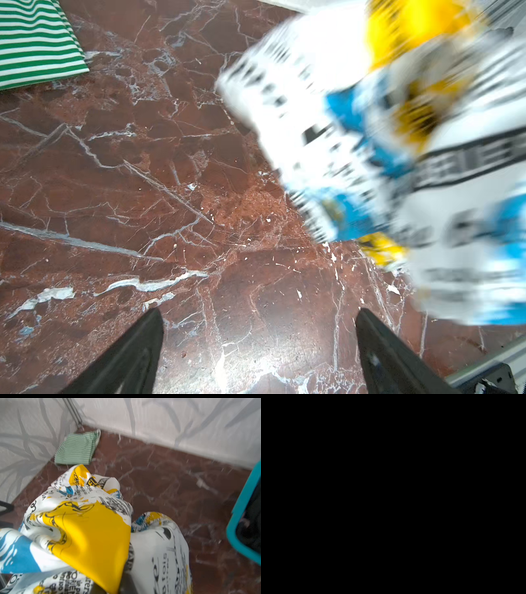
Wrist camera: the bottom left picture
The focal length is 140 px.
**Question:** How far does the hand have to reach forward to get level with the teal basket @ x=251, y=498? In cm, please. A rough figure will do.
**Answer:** It's 19 cm.

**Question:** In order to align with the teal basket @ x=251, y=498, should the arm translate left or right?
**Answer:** Confirmed: right.

